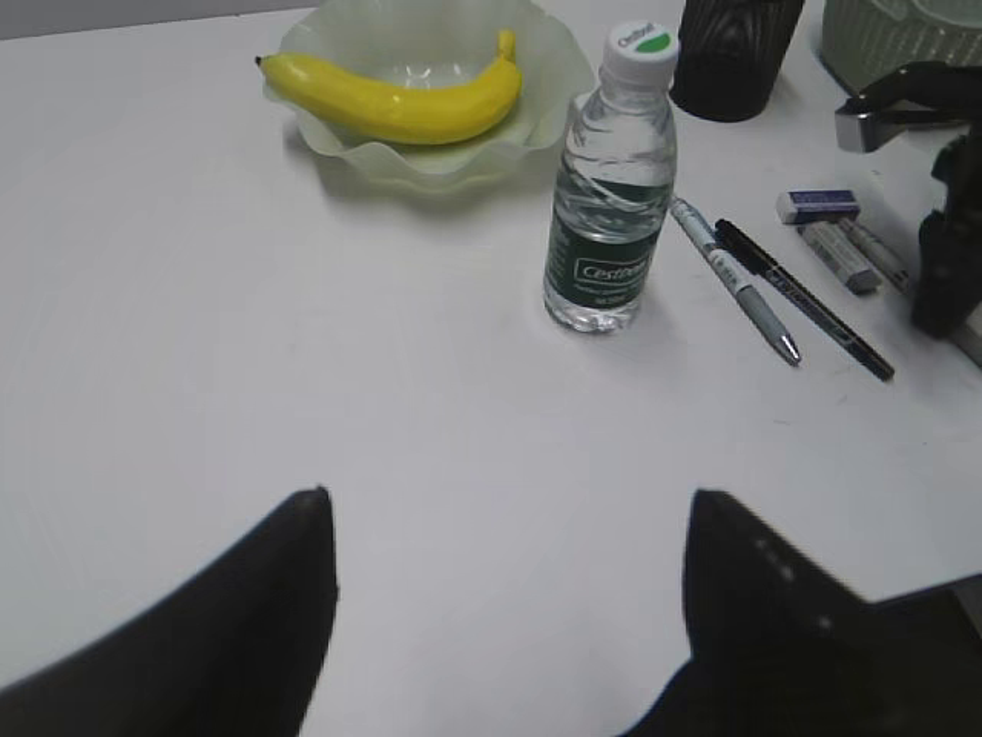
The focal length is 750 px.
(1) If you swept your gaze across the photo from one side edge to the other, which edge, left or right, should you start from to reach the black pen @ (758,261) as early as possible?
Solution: right
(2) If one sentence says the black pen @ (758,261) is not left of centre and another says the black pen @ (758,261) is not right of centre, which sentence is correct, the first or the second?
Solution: the first
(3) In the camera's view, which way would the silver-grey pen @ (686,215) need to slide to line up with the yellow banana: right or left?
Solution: left
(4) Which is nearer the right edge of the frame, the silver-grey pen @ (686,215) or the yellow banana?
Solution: the silver-grey pen
